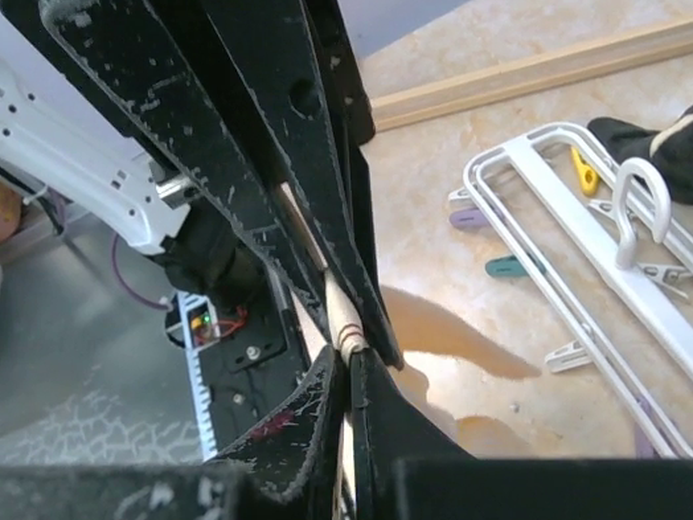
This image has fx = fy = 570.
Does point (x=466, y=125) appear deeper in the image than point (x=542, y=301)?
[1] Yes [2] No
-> 1
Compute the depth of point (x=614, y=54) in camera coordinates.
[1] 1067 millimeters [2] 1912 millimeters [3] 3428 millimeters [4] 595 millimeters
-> 4
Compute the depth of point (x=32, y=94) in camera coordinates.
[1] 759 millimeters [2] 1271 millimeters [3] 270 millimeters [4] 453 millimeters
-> 4
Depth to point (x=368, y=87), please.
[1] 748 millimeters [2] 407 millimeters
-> 1
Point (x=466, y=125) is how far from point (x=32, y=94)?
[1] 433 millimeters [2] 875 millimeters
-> 1
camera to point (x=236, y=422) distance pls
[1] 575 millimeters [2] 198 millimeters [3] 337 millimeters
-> 1
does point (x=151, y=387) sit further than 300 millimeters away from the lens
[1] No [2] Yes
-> 2
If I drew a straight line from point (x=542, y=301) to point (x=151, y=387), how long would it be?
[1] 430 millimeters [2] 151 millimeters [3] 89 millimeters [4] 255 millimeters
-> 1
